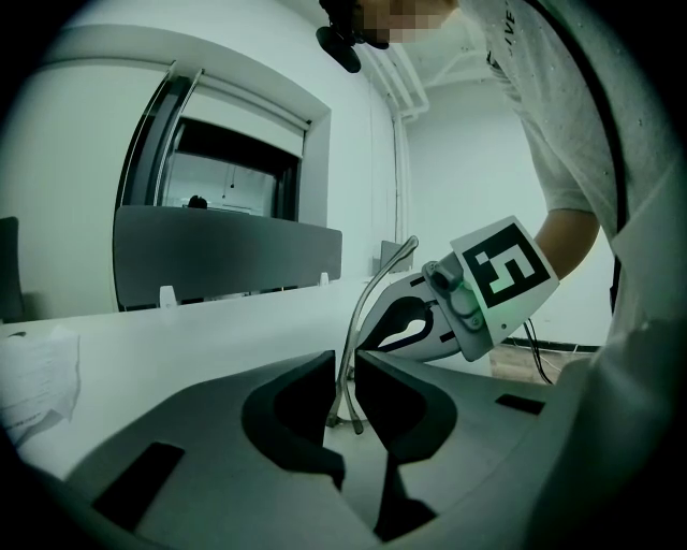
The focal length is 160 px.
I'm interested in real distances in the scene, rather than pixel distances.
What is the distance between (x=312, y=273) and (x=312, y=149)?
76.7 centimetres

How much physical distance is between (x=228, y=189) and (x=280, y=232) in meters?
0.754

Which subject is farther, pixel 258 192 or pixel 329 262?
pixel 258 192

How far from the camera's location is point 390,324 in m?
0.180

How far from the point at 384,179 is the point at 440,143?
928mm

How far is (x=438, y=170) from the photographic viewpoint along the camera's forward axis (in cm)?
153.1

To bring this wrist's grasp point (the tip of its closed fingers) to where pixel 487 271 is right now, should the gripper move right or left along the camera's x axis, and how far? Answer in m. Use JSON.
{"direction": "right", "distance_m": 0.107}

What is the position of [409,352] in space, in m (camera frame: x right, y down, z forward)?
(0.065, 0.080, 0.146)

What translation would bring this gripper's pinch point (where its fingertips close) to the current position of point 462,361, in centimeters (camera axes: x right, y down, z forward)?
(16.2, 7.5, 7.7)

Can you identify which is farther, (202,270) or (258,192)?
(258,192)

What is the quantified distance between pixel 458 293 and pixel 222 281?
0.542 metres

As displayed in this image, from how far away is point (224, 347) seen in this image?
0.232 metres

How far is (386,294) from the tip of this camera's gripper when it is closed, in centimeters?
9.0

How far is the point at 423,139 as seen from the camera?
154.6cm

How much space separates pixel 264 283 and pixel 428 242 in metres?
1.764

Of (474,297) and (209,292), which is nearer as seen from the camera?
(474,297)

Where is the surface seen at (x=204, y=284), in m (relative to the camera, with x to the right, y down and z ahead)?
(-0.391, 0.032, 0.371)

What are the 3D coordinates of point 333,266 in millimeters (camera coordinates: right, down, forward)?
(-55, -28, 785)

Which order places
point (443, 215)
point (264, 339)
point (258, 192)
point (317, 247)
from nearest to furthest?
point (264, 339)
point (317, 247)
point (258, 192)
point (443, 215)

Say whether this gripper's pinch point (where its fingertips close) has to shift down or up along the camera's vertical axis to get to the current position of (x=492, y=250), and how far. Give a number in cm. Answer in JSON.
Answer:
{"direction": "up", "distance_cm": 7.1}

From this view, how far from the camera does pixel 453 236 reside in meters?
1.560

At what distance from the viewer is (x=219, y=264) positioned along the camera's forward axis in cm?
40.1

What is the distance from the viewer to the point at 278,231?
54.4 cm

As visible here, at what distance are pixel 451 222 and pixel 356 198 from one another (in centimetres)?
117.9

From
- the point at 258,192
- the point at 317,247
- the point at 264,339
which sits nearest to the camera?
the point at 264,339

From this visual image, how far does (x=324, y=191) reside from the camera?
0.827 metres

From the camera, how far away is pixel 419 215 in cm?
174.0
